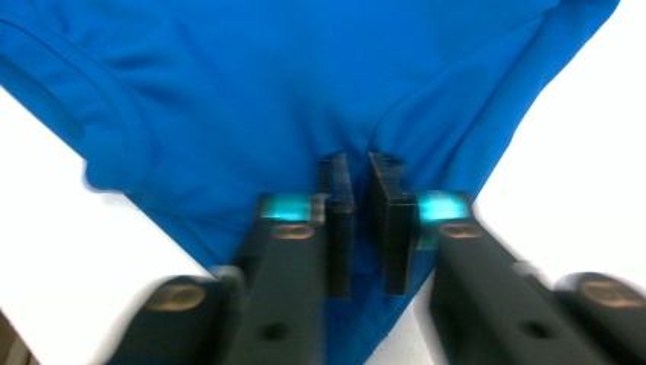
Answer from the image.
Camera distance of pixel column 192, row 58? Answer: 14.1 centimetres.
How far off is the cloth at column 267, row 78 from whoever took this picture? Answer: 13.7 centimetres.
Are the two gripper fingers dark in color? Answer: Yes, they are black.
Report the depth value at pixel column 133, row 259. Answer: 12.9 centimetres.
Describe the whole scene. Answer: A two-fingered black gripper reaches in from the bottom of the view, with its finger pads close together. Beyond it, a wrinkled piece of bright blue fabric is spread over a plain white surface. A bit of something brown shows in the lower left corner.
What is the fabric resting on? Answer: The fabric is lying on a white surface.
